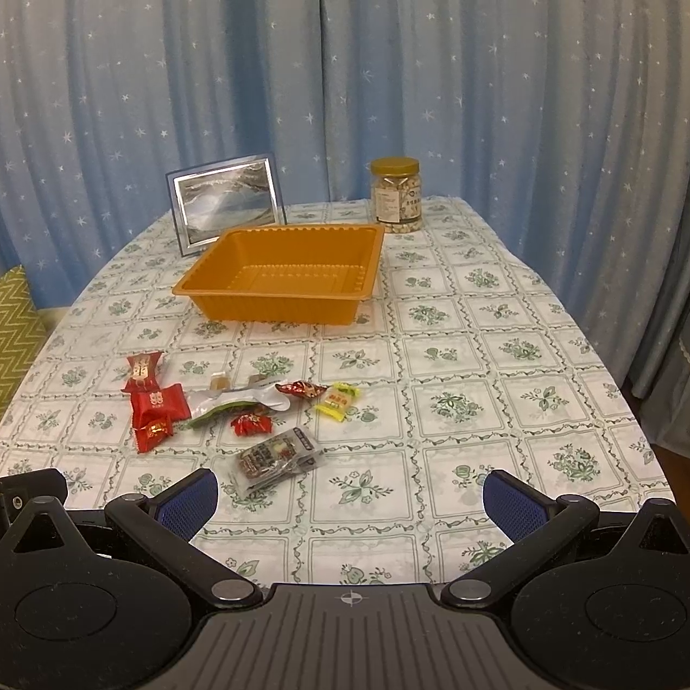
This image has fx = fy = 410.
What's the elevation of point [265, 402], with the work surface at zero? Relative to the work surface, the height of point [265, 402] is 1.7 centimetres.
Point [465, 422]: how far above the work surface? Relative to the work surface, the height of point [465, 422] is 0.0 centimetres.
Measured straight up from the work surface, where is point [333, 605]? Measured up from the work surface, point [333, 605] is at 23.8 centimetres.
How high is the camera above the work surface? The camera is 30.0 centimetres above the work surface.
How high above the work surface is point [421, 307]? Relative to the work surface, the height of point [421, 307] is 0.0 centimetres.
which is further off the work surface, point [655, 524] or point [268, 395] The one that's higher is point [655, 524].
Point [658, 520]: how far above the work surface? Relative to the work surface, the height of point [658, 520] is 22.9 centimetres.
